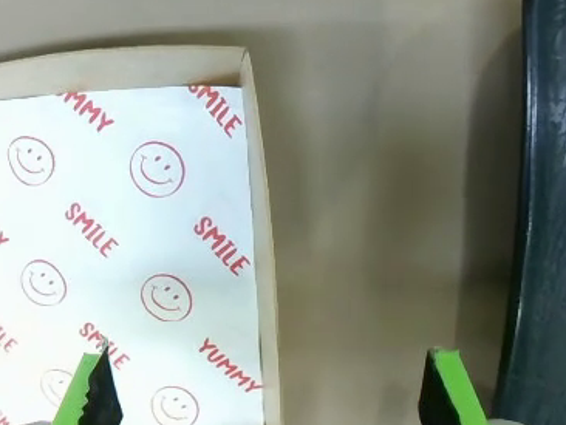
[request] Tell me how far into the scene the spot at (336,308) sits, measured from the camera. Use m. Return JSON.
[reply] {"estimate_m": 0.177}
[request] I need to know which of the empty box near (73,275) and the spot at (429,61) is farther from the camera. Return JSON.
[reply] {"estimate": "empty box near (73,275)"}
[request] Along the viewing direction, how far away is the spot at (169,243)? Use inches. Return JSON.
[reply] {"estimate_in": 6.9}
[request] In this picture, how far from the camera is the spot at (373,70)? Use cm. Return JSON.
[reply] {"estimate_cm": 15.5}
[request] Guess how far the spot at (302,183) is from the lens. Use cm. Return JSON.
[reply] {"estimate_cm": 16.6}
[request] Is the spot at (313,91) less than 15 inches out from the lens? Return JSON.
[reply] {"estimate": true}
